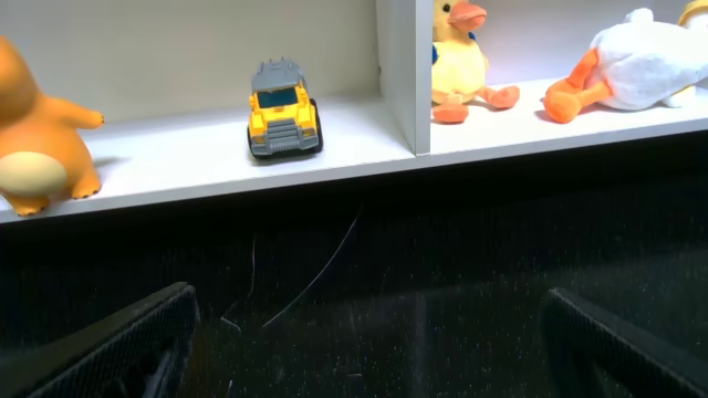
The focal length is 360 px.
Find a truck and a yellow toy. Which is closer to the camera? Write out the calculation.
Truck: pixel (283, 128), depth ~ 29.2 cm
Yellow toy: pixel (460, 64), depth ~ 34.1 cm
Depths: 29.2 < 34.1
Closer: truck
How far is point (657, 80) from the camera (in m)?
0.300
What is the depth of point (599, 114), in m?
0.331
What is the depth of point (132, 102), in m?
0.447
